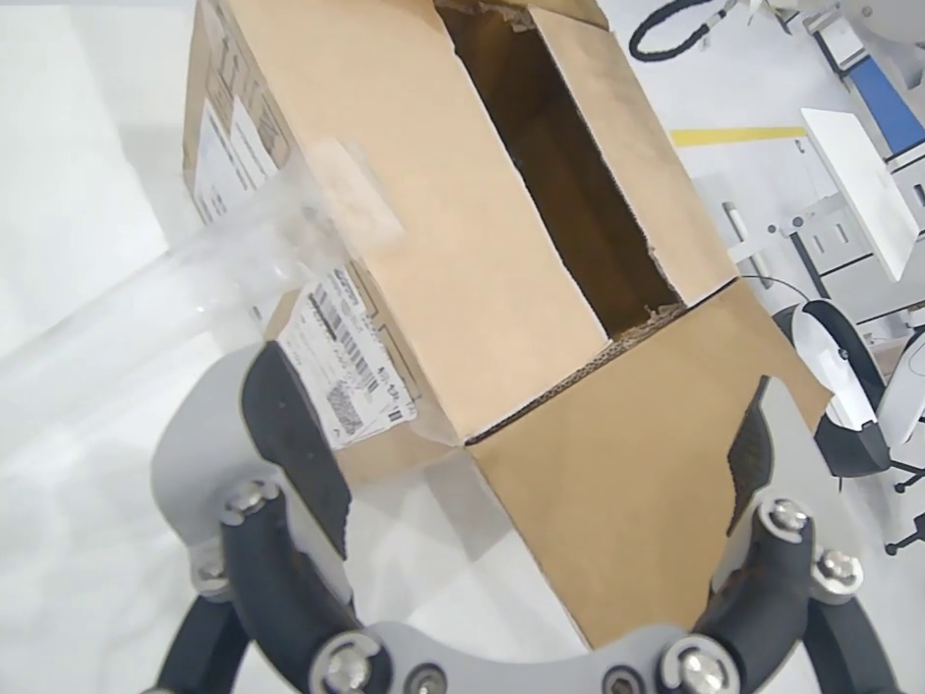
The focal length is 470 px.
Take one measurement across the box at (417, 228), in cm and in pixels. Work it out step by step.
Real size: about 31.5 cm
Edges: (262, 319), (644, 97)
Size in pixels = sqrt((644 - 262)^2 + (319 - 97)^2) = 442 px
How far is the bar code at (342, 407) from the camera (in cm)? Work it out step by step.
Real size: about 2.8 cm
Edges: (333, 385), (354, 434)
Size in pixels = sqrt((354 - 333)^2 + (434 - 385)^2) = 53 px
Distance from the camera = focal length * real size / size in pixels = 470 * 2.8 / 53 = 24.8 cm
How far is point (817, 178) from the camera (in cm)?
361.1
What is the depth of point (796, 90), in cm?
416.7
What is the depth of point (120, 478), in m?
0.241
